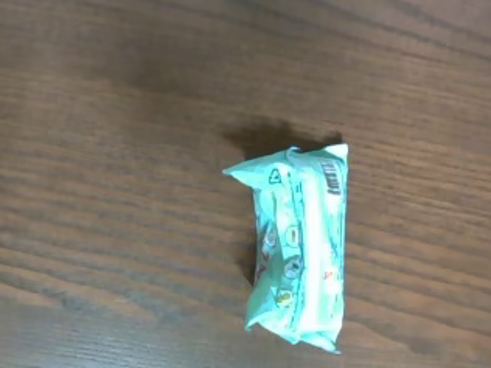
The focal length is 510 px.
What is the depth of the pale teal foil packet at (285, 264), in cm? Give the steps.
Real size ≈ 10.5 cm
Endpoints: (285, 151), (285, 337)
Size in the image = 337 - 151 = 186 px
Depth = focal length · real size / size in the image = 510 · 10.5 / 186 = 28.8 cm
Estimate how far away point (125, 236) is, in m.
0.317
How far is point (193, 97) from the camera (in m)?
0.324
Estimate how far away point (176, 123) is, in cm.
32.3
